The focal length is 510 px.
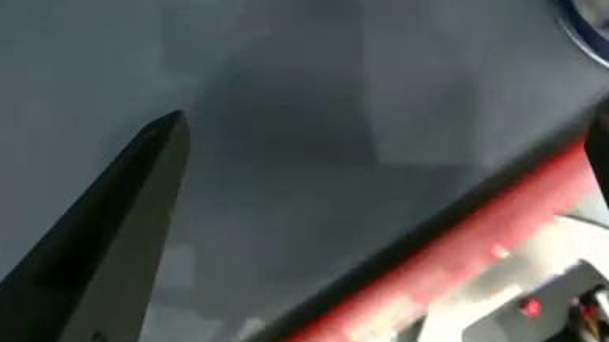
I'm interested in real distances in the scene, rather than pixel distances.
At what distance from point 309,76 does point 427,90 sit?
1.54 inches

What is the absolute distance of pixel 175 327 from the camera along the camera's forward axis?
0.533 ft

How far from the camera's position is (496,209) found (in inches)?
6.42

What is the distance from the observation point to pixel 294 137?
16.7 cm

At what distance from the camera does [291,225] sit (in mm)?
164

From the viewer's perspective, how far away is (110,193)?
0.323 ft

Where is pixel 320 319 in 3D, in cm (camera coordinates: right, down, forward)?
(0.6, 4.7, 16.3)

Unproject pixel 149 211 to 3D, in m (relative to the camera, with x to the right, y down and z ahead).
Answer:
(-0.030, 0.008, 0.104)

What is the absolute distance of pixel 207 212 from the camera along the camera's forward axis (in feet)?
0.546

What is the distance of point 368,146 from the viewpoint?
0.540 ft

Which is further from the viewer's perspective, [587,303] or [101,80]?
[587,303]

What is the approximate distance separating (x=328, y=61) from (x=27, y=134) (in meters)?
0.101

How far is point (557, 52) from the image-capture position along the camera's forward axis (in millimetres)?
162

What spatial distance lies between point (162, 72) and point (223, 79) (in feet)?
0.067

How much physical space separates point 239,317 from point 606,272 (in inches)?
36.49

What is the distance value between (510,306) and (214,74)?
0.850 meters

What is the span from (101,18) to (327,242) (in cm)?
10.7

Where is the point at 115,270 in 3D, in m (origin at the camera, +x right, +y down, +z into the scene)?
(-0.031, 0.017, 0.089)

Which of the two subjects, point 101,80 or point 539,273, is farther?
point 539,273

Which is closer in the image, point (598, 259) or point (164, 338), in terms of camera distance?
point (164, 338)

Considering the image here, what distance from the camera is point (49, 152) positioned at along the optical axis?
173 mm
